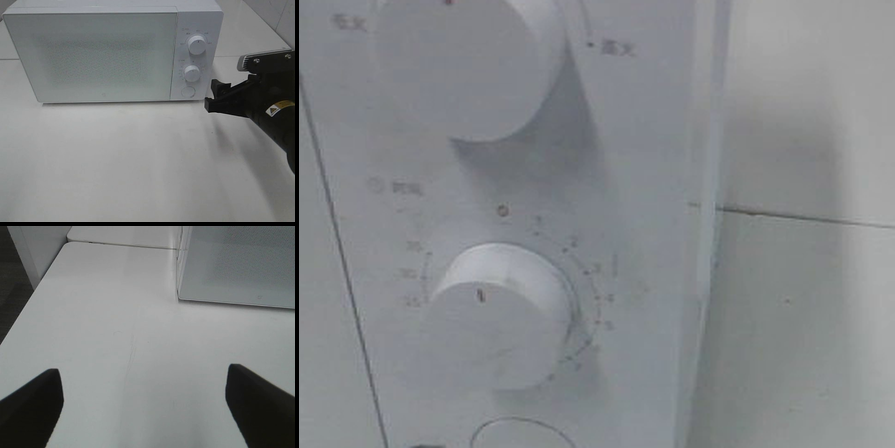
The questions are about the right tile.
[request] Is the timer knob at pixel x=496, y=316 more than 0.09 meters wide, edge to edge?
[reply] No
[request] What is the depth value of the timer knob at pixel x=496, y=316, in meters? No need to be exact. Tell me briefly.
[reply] In camera coordinates, the timer knob at pixel x=496, y=316 has a depth of 0.21 meters.
